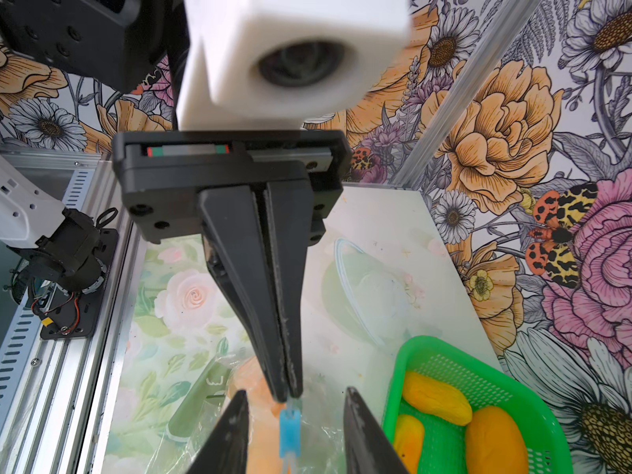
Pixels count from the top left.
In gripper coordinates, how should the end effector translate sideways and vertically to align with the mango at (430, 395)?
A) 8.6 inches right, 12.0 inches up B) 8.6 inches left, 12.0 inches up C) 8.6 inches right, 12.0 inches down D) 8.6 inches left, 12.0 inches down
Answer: C
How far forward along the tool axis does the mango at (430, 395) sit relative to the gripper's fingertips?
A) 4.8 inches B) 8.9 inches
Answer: B
